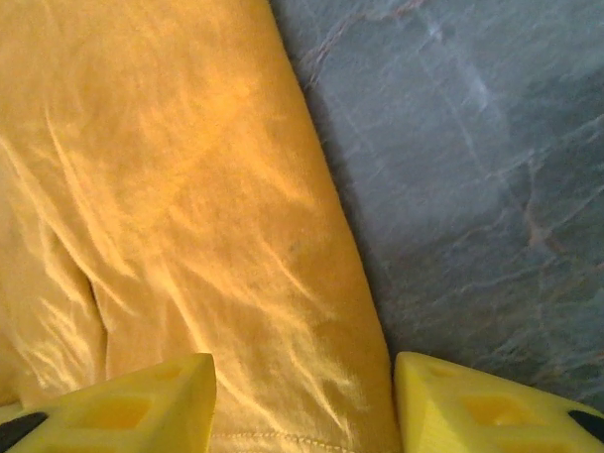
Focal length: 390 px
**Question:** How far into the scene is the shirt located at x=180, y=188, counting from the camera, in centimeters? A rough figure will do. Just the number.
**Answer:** 12

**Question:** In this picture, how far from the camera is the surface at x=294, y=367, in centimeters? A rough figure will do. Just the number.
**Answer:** 10

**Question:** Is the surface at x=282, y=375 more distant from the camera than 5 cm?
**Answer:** yes

